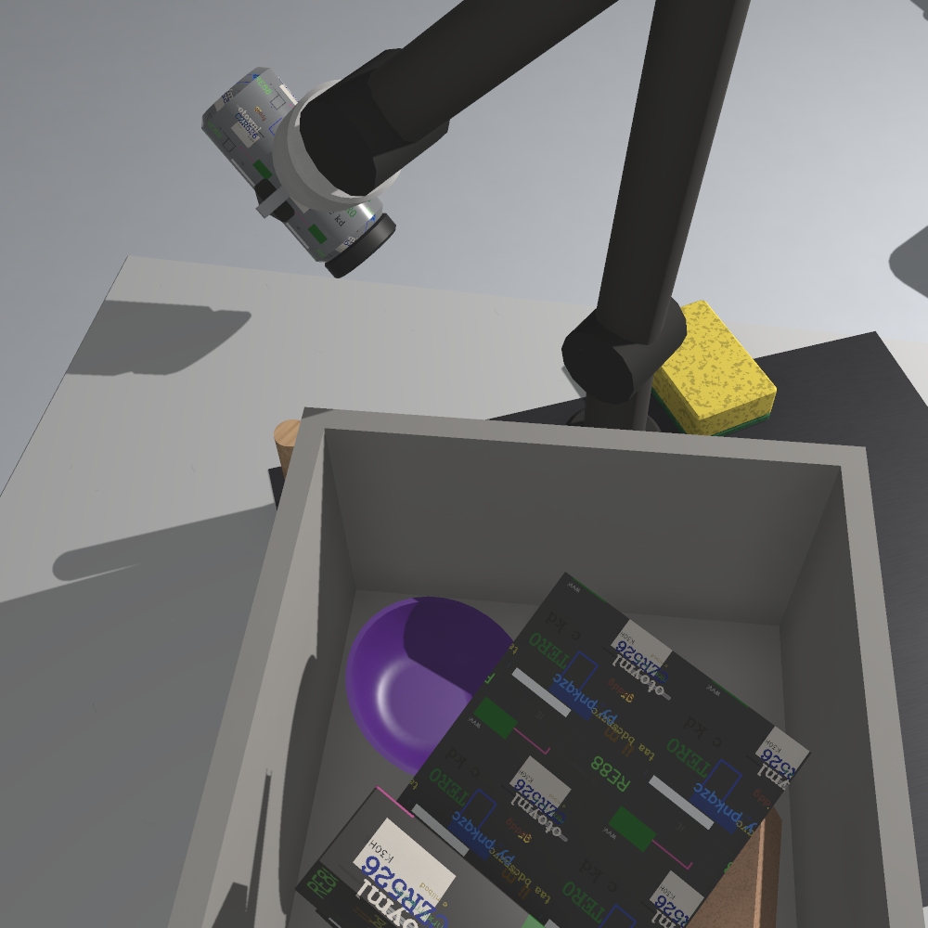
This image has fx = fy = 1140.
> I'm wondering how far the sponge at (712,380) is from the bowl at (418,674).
Approximately 32 cm
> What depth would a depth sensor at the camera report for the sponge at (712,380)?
Approximately 81 cm
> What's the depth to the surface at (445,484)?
Approximately 64 cm
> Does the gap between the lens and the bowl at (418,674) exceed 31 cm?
Yep
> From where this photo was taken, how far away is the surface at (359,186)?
Approximately 59 cm
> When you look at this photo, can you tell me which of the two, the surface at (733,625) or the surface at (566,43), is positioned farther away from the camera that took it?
The surface at (566,43)
